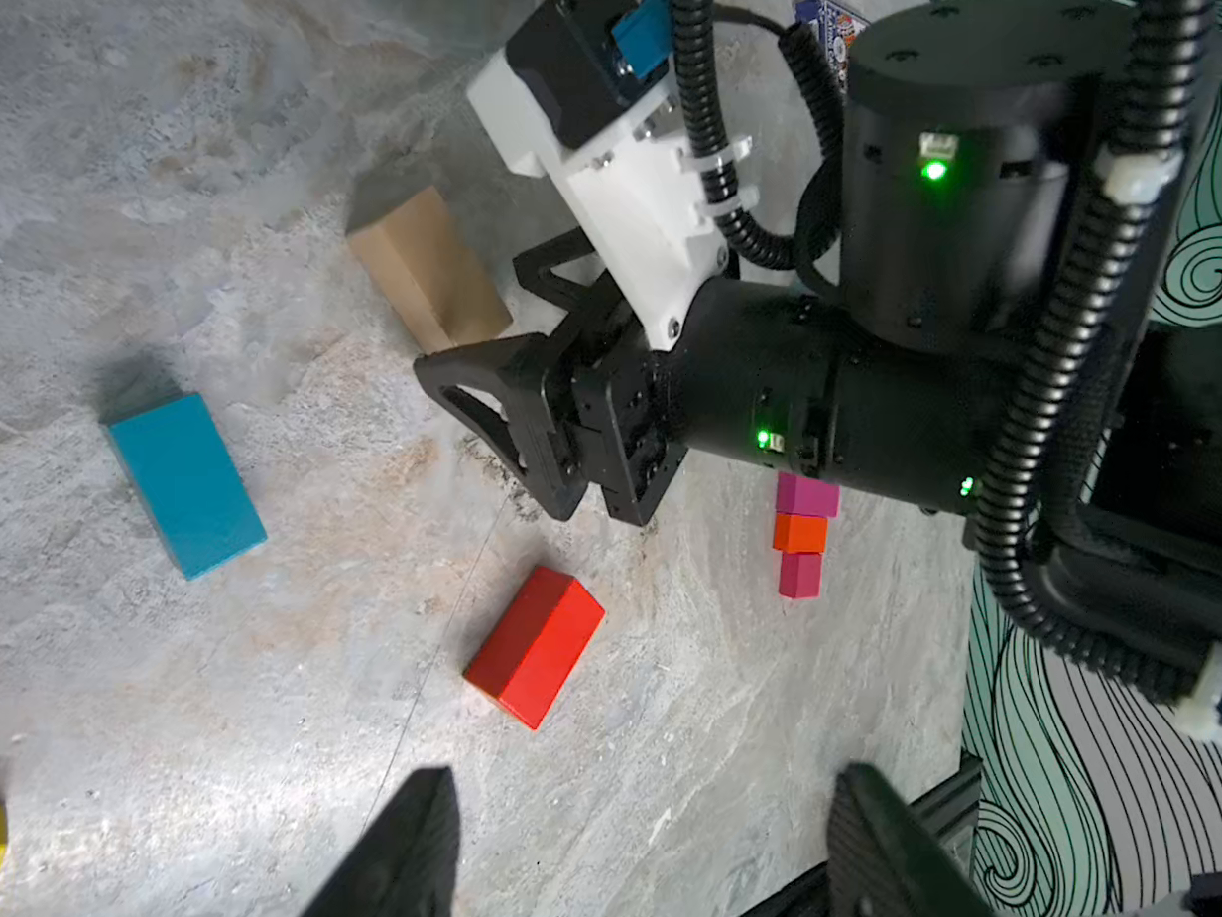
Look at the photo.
Which border of the frame, right or left, lies furthest from the small teal block at (172, 448)? Right.
In the camera image, is it false that the small teal block at (172, 448) isn't on the wooden block at (410, 249)'s left? Yes.
If this photo were turned upside down, which would then appear lower in it: the small teal block at (172, 448) or the red block at (529, 655)? The small teal block.
If a waterline drawn on the image rose steadily from its bottom edge, which of the red block at (529, 655) or the small teal block at (172, 448) would it reach first? The red block.
